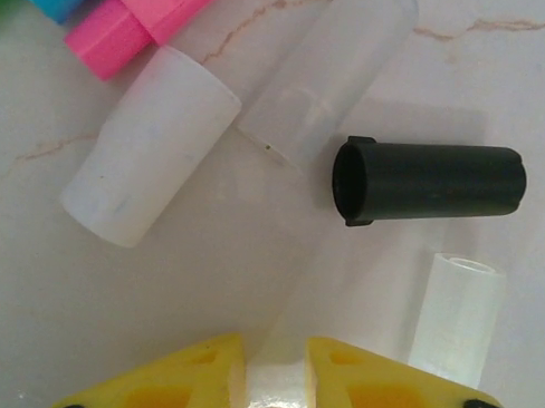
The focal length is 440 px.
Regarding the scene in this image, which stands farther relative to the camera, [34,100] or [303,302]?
[303,302]

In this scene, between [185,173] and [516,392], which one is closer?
[185,173]

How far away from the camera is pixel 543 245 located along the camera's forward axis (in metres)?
0.111

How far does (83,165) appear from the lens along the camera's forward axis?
72 millimetres

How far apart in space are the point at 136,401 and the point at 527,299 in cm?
9.8

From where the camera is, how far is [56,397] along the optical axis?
8.6 cm

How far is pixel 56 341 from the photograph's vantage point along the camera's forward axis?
0.083m

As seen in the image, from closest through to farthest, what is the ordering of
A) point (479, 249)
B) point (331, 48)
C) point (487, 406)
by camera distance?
point (487, 406), point (331, 48), point (479, 249)

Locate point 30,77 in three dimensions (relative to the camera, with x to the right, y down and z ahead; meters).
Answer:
(-0.041, -0.022, 0.073)

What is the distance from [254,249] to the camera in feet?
0.297

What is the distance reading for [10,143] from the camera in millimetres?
74

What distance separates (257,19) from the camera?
0.267ft

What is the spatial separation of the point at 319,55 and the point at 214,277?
48 millimetres

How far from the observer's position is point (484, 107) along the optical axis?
98mm

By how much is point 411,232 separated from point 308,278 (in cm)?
2.6

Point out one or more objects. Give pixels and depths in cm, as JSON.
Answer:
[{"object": "pen caps", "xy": [150, 162], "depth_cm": 6.9}]

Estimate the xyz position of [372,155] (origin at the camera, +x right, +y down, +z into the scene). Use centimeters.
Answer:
(1.8, -0.9, 8.1)

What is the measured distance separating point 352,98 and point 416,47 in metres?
0.020
